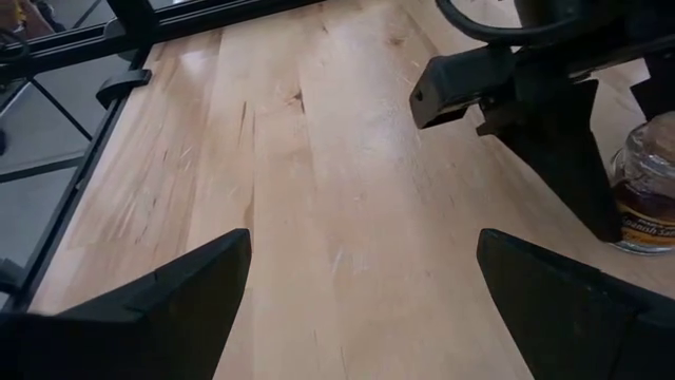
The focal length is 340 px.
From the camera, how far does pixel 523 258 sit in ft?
0.28

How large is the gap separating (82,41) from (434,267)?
0.53 metres

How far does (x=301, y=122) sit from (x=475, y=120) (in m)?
0.13

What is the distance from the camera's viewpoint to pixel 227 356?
0.543ft

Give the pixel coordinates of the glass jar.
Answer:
(645, 190)

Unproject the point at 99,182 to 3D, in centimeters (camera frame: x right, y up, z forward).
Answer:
(-19.1, 0.6, 27.6)

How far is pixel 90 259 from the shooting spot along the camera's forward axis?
0.732 feet

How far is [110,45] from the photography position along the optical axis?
443mm

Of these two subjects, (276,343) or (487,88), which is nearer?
(487,88)

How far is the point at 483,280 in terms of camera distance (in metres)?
0.17

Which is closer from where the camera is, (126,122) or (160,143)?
(160,143)

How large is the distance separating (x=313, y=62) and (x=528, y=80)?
23.8 cm

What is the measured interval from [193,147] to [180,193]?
5.2cm

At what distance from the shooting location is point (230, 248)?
0.09 metres

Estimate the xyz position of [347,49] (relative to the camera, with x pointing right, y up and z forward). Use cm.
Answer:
(1.3, 14.2, 34.6)

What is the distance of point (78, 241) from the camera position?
0.775ft

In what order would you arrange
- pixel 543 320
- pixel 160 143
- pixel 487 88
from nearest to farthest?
1. pixel 543 320
2. pixel 487 88
3. pixel 160 143

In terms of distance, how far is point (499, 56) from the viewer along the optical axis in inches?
5.47
